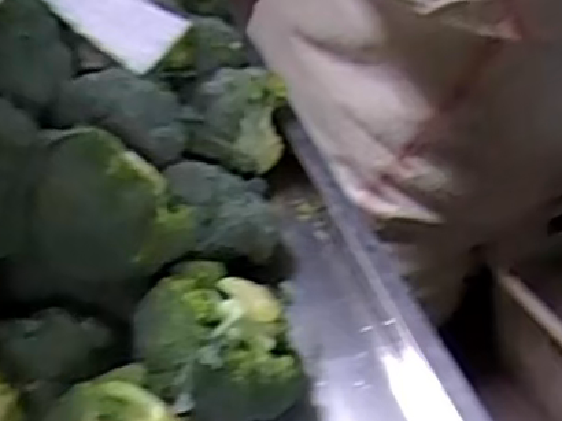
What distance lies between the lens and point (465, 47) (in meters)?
1.068

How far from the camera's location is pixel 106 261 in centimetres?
59.3

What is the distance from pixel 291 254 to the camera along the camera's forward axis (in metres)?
0.735

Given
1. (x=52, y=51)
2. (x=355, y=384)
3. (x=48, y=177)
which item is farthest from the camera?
(x=52, y=51)

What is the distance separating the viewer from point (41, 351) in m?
0.558

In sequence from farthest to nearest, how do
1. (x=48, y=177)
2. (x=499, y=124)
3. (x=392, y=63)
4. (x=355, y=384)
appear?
(x=392, y=63) > (x=499, y=124) > (x=355, y=384) > (x=48, y=177)

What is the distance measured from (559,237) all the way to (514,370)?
27.7cm

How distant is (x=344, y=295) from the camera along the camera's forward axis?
71.0 centimetres

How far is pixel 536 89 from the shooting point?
1003mm

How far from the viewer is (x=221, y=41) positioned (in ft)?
2.845

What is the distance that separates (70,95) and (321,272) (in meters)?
0.255

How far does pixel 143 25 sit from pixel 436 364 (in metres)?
0.367

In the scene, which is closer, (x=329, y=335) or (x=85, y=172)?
(x=85, y=172)

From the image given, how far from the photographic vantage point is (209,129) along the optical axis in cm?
75.3

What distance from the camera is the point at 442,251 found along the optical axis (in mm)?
1324

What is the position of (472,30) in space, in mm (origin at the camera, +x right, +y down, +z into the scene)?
(232, -218, 1012)

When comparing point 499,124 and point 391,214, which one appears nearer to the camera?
point 499,124

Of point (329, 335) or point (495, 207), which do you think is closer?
point (329, 335)

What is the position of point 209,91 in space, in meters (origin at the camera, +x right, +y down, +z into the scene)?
(-0.064, -0.107, 0.756)

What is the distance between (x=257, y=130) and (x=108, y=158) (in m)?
0.242

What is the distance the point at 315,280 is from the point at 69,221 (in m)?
0.238

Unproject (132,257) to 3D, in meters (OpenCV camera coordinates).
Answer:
(-0.103, 0.032, 0.587)

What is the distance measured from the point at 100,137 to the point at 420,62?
714mm
